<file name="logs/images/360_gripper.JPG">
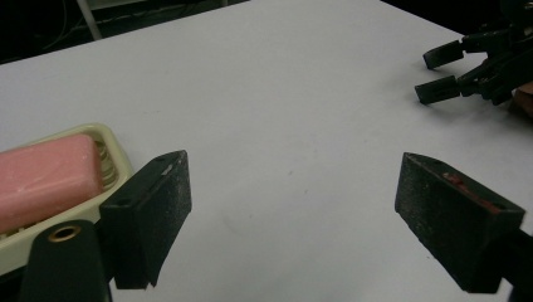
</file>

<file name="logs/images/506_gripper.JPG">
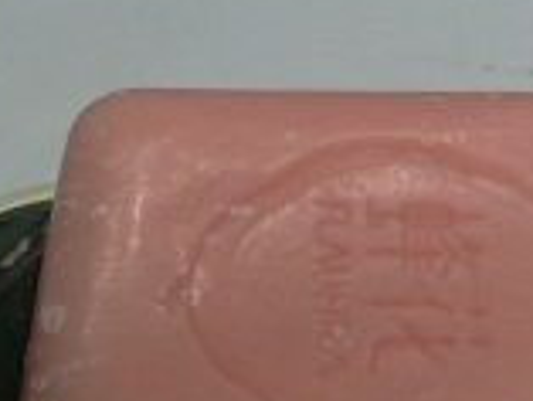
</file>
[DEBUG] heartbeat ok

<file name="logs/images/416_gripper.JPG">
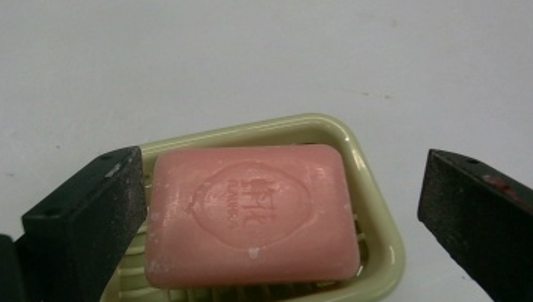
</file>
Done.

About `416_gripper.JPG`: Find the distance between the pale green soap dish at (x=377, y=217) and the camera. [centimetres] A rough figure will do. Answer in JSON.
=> {"result_cm": 13}
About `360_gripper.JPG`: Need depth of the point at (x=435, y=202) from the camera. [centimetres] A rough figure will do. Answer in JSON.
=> {"result_cm": 8}
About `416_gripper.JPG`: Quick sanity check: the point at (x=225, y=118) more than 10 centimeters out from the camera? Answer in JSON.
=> {"result": true}
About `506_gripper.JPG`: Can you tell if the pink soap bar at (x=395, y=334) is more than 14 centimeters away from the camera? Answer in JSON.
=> {"result": false}
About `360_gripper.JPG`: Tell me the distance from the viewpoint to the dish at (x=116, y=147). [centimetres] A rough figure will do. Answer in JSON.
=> {"result_cm": 21}
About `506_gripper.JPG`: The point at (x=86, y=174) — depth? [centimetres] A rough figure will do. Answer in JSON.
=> {"result_cm": 8}
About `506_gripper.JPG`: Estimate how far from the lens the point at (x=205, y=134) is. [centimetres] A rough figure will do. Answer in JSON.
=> {"result_cm": 8}
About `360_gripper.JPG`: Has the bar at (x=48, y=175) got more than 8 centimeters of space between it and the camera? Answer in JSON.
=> {"result": true}
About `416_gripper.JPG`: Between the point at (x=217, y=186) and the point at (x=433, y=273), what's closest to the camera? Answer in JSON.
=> {"result": "point at (x=217, y=186)"}
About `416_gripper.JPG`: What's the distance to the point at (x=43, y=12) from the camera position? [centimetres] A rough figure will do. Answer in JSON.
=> {"result_cm": 22}
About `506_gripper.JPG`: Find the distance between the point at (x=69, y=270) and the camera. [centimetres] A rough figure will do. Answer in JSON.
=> {"result_cm": 8}
